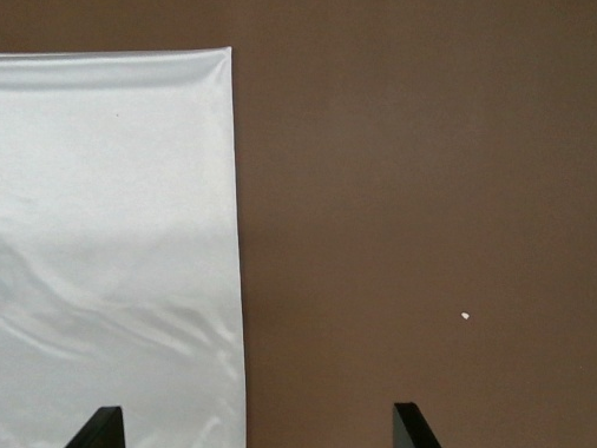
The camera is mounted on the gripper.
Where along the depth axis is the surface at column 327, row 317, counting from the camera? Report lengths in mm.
612 millimeters
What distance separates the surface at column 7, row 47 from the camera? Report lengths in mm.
573 millimeters
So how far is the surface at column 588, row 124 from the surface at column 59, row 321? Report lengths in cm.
74.2 centimeters
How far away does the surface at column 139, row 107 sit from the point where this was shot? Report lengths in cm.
58.1 centimeters
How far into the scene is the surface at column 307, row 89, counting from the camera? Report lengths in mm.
583 millimeters
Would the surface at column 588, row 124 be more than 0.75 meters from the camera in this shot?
no
